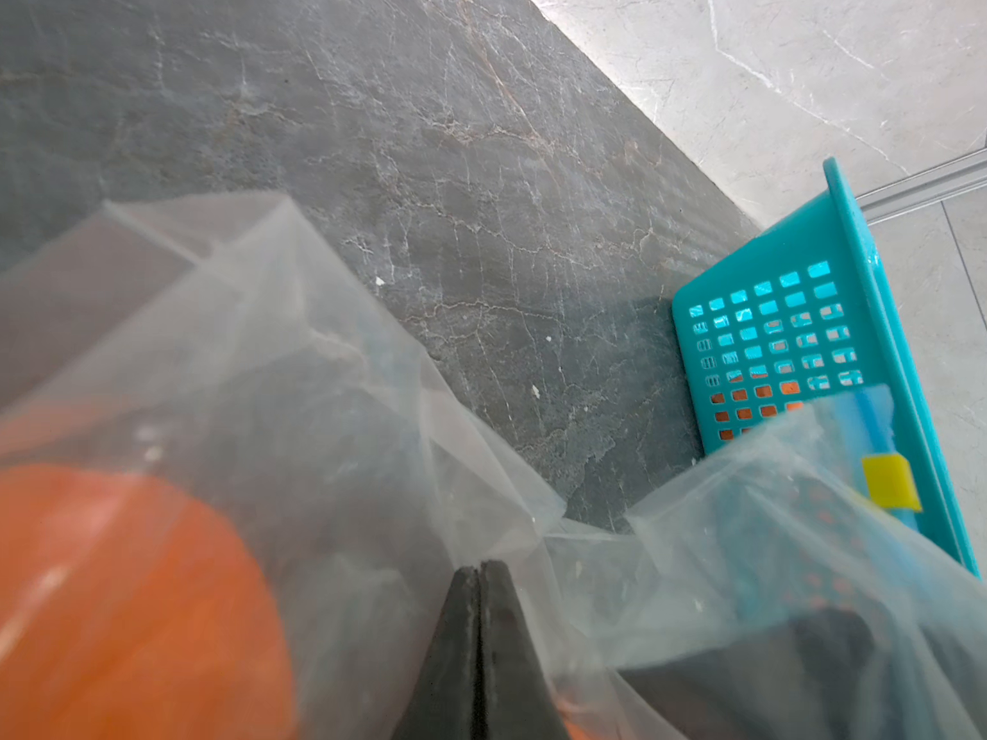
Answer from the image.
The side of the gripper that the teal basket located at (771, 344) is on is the right.
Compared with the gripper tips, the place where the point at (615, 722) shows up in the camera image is lower.
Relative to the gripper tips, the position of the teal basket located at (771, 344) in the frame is higher.
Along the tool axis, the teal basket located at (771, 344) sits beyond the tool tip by 15 cm.
